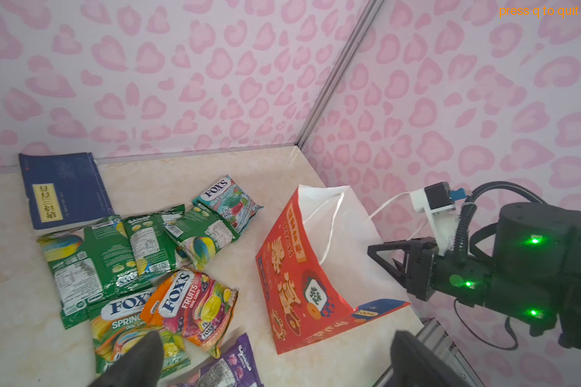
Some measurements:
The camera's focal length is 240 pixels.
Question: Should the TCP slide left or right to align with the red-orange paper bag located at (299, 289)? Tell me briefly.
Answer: Looks like right.

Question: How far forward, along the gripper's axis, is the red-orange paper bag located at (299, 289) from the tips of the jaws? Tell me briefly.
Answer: Approximately 9.3 inches.

